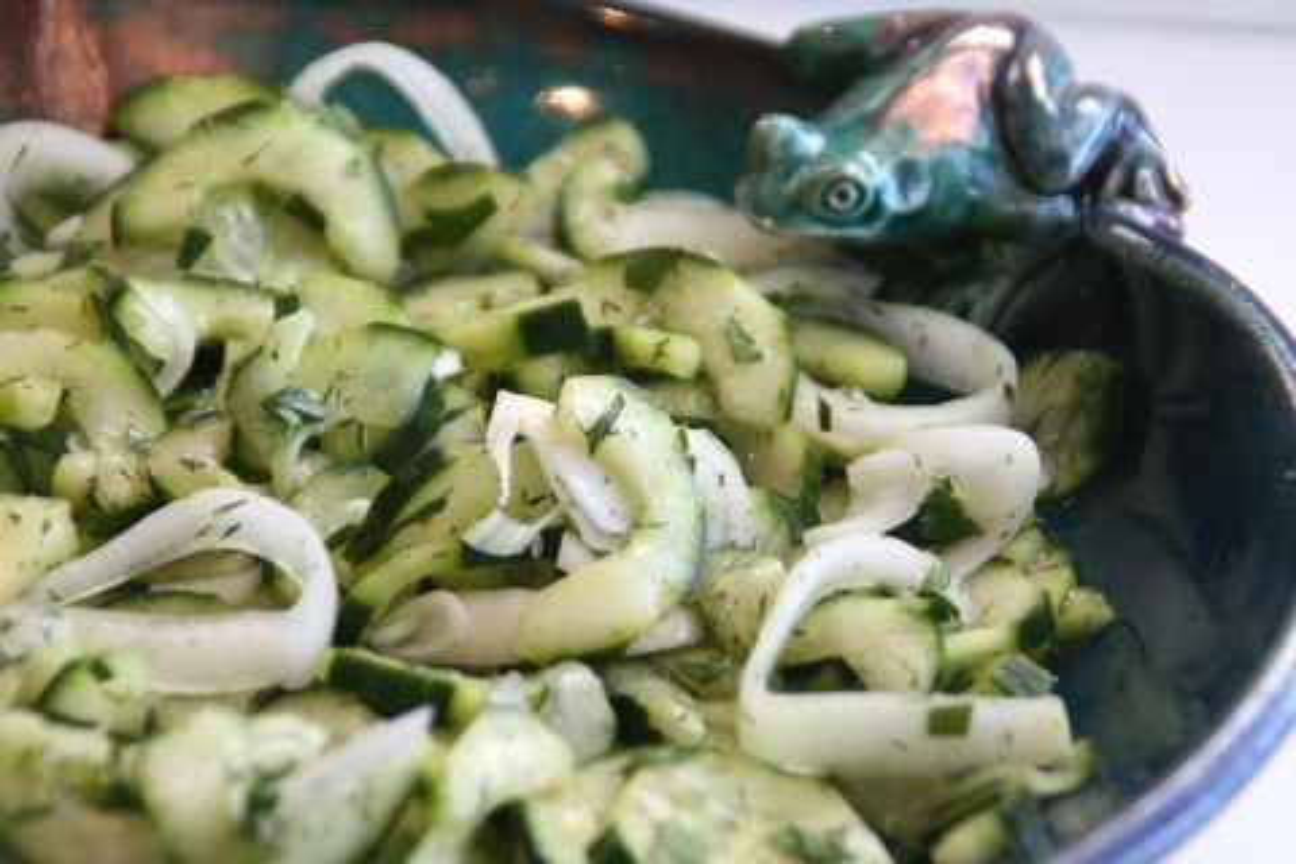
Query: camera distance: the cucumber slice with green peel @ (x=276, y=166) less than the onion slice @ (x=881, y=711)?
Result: No.
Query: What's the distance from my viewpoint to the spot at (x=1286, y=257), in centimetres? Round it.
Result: 54 centimetres or so.
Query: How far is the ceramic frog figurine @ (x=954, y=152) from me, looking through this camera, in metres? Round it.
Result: About 0.42 metres.
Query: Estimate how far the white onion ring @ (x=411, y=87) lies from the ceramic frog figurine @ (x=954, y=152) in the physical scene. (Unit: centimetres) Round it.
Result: It's about 10 centimetres.
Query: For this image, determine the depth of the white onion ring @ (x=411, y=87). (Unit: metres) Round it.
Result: Maybe 0.47 metres.
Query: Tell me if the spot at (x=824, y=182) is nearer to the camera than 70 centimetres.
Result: Yes.
